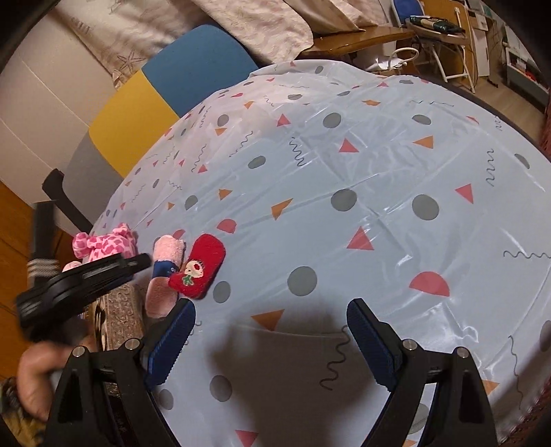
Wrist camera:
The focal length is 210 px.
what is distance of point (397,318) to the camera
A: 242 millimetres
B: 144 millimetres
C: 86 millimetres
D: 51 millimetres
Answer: B
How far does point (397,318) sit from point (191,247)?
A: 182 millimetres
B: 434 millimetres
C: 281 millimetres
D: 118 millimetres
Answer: C
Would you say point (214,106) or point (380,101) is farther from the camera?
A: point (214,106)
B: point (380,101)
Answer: A
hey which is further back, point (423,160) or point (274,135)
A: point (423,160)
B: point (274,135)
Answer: B
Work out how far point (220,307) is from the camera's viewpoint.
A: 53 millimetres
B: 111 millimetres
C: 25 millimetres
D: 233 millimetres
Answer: D
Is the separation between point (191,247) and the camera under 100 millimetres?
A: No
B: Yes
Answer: A
